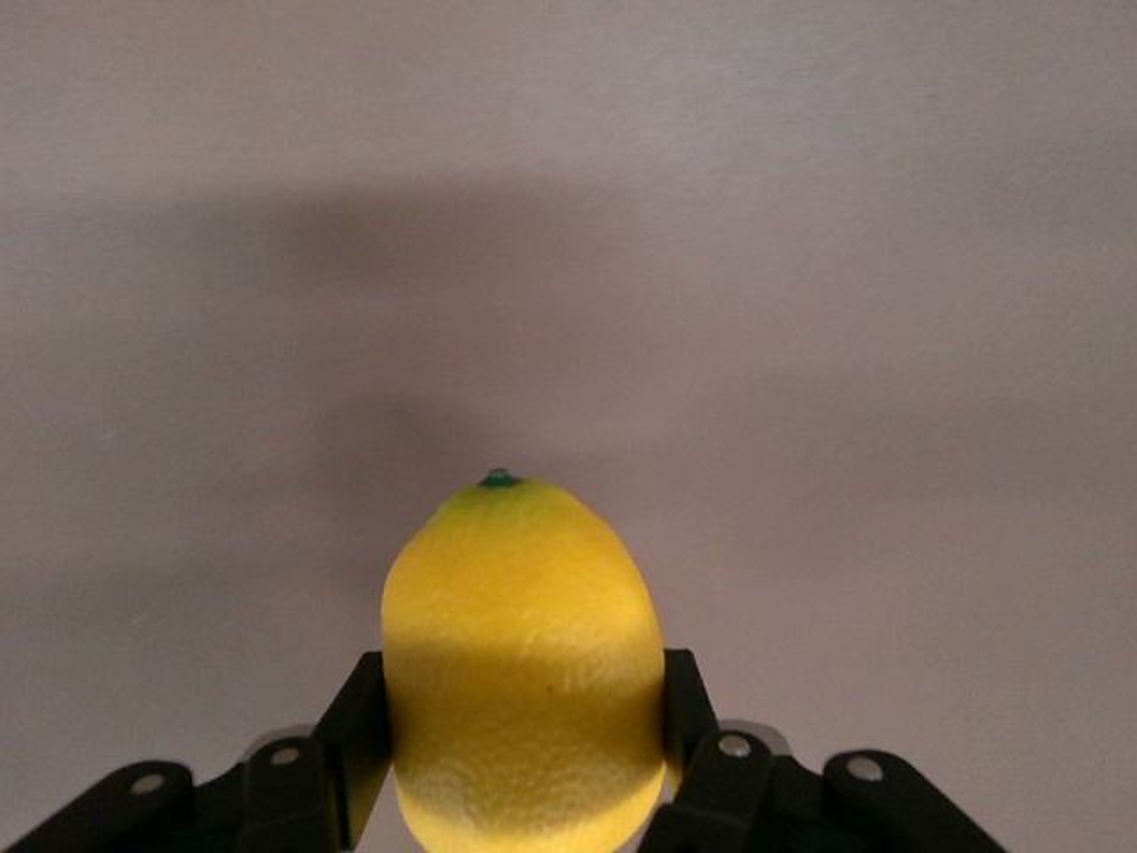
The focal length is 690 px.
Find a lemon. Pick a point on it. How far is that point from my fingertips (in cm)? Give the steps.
Where the fingertips would meet: at (527, 679), depth ≈ 16.4 cm
Lemon: at (523, 644), depth ≈ 12.9 cm
Forward = object depth - fingertip depth = 12.9 - 16.4 = -3.5 cm
Right of the fingertips ≈ 0.1 cm
Down from the fingertips ≈ -2.0 cm
Total distance = √(forward² + right² + down²) = √((-3.5)² + 0.1² + (-2.0)²) = 4.0 cm
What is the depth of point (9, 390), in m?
0.243
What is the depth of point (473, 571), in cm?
13.6
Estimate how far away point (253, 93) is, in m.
0.211
